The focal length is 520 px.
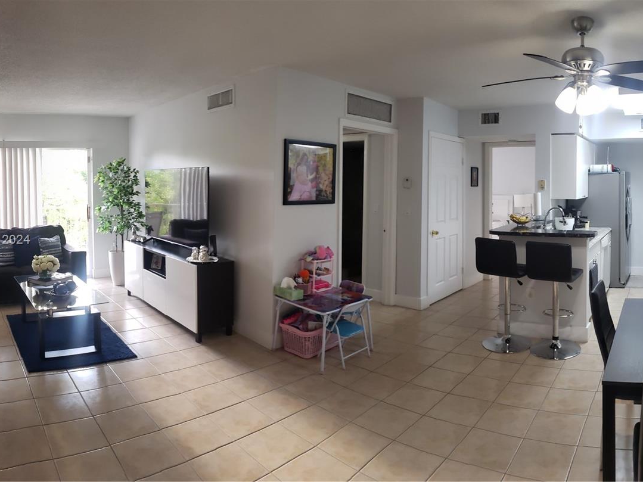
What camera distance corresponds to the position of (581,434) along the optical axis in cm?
290

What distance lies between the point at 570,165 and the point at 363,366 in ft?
11.5

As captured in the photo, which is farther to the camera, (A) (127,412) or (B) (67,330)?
(B) (67,330)

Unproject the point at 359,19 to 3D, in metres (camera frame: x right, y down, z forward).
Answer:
(0.21, -1.26, 2.97)

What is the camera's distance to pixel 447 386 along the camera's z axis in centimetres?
358

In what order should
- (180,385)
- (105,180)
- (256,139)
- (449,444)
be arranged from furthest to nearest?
(105,180) > (256,139) > (180,385) > (449,444)

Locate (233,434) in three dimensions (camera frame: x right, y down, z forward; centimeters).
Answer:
(-49, 107, 290)

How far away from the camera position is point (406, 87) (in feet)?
16.0

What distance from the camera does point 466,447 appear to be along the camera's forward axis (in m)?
2.77

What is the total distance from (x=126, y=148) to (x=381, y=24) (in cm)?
549

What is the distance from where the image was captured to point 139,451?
269cm

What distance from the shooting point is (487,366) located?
13.0 feet

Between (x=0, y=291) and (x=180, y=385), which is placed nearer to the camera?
(x=180, y=385)

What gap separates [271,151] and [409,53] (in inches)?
51.2

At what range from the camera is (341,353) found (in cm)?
391

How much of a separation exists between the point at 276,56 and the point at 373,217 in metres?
2.56

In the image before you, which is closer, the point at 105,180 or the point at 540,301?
the point at 540,301

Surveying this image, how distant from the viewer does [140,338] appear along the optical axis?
463cm

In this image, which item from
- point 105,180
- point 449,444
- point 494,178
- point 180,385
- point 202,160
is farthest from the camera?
point 494,178

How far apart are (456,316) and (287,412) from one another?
2.77m

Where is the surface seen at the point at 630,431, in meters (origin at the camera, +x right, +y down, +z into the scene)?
(1.73, 1.07, 2.94)

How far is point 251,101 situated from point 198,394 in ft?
7.96

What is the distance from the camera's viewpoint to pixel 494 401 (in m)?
3.34
